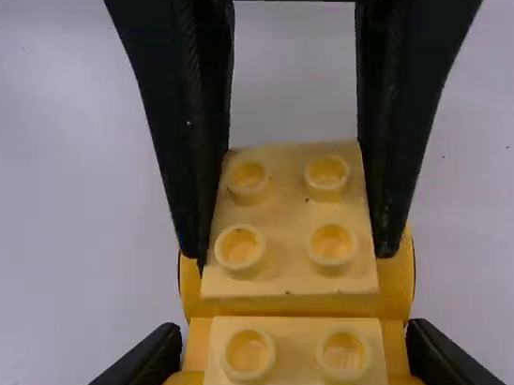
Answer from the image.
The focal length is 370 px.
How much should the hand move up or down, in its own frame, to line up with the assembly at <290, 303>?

2.9 centimetres up

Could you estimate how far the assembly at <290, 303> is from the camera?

6.6 centimetres

